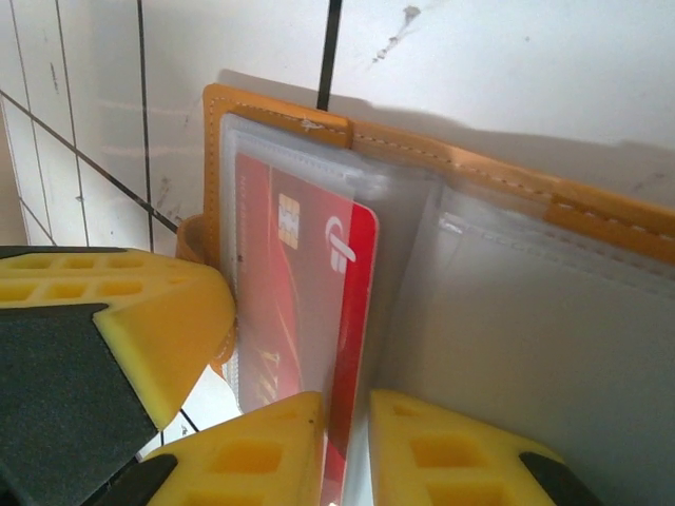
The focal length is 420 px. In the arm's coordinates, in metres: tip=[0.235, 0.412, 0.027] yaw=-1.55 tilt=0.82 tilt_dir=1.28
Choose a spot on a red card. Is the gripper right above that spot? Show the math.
Red card: at (306, 306)
Where the gripper would land: (346, 411)
Offset right in the picture ≈ -0.012 m
Offset up in the picture ≈ 0.022 m
Picture right, in the arm's axes = (cos(yaw), sin(yaw)) = (cos(-1.55), sin(-1.55)) = (0.021, -1.000)
Picture up, in the arm's axes = (-sin(yaw), cos(yaw)) = (1.000, 0.021)
Move = offset right · picture right + offset up · picture up = -0.012 · (0.021, -1.000) + 0.022 · (1.000, 0.021) = (0.022, 0.012) m
Goal = tip + move = (0.235, 0.412) + (0.022, 0.012) = (0.257, 0.424) m
Distance to move = √(0.022² + 0.012²) = 0.025 m
Lined up (within 0.02 m)? 0.025 ≥ 0.02, so no
